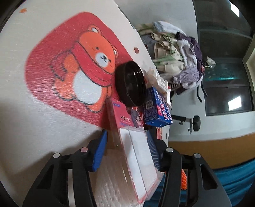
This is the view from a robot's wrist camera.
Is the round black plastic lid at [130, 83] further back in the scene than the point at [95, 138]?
yes

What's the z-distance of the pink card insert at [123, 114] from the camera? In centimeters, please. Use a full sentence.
The pink card insert at [123, 114] is at a depth of 14.9 centimeters.

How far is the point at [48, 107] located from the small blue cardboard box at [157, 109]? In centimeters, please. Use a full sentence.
The real-world distance between the point at [48, 107] and the small blue cardboard box at [157, 109] is approximately 19.2 centimeters.

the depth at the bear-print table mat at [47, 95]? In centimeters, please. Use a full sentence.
The bear-print table mat at [47, 95] appears at a camera distance of 7.4 centimeters.

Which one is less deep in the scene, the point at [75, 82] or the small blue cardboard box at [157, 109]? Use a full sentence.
Depth-wise, of the point at [75, 82] and the small blue cardboard box at [157, 109], the nearer is the point at [75, 82].

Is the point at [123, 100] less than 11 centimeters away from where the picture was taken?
no

